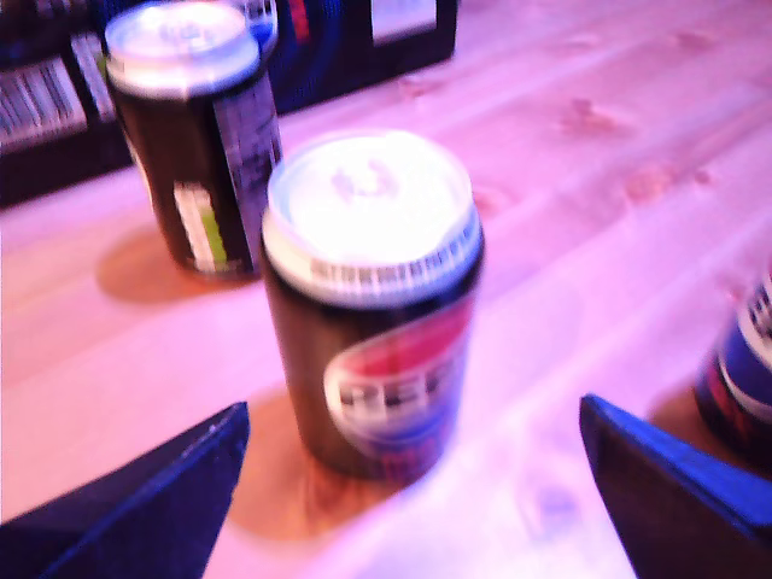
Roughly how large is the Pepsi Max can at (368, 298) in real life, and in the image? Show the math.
Physical size: about 11.9 cm
Edges: (356, 475), (380, 131)
Apparent size = sqrt((380 - 356)^2 + (475 - 131)^2) = 345 px
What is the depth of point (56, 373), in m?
0.242
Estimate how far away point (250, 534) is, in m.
0.194
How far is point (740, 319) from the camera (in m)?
0.198
